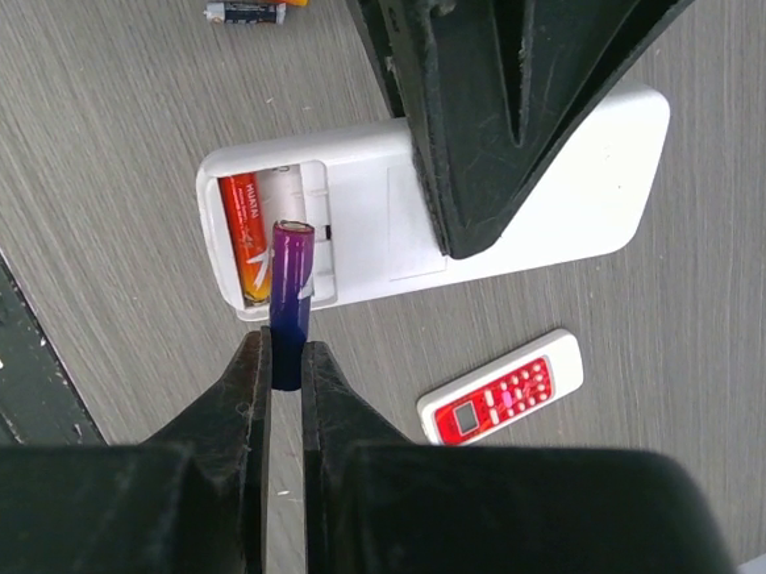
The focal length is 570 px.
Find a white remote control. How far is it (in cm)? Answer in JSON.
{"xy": [511, 387], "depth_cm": 43.1}
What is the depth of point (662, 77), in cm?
38.6
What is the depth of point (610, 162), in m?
0.161
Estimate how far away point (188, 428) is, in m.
0.084
